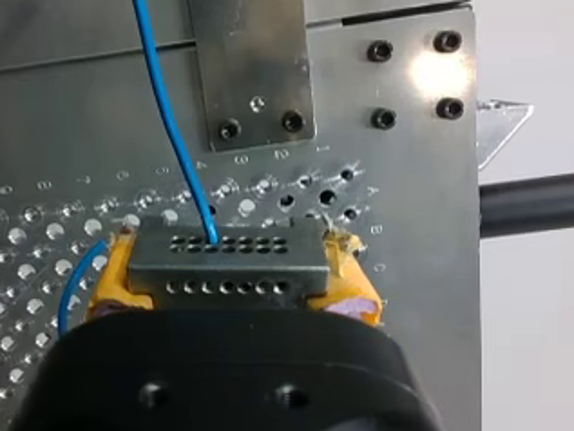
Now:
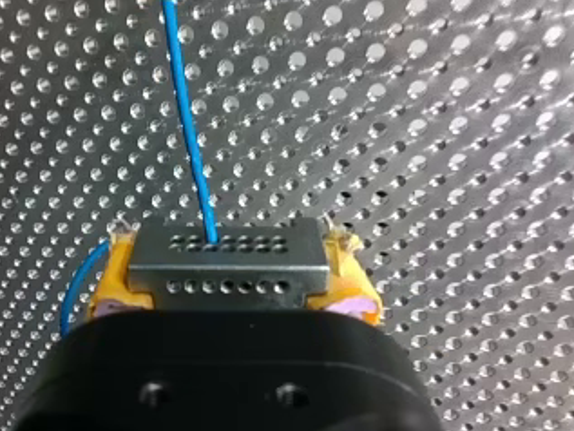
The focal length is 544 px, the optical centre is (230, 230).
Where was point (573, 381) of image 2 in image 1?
out of view
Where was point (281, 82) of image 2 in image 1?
out of view
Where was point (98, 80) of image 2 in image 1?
out of view
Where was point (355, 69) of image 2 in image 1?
out of view
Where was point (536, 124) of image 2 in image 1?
out of view
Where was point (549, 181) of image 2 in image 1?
out of view
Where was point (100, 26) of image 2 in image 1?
out of view
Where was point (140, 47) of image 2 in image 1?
out of view
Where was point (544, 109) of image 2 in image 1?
out of view
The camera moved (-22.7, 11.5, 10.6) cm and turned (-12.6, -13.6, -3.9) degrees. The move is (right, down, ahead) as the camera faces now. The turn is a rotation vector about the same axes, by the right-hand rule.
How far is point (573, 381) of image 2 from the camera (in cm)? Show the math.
In image 1: out of view, so can't triangulate
Depth by eye ≈ 32.6 cm
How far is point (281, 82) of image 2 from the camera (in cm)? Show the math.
In image 1: out of view, so can't triangulate
Depth by eye ≈ 29.6 cm
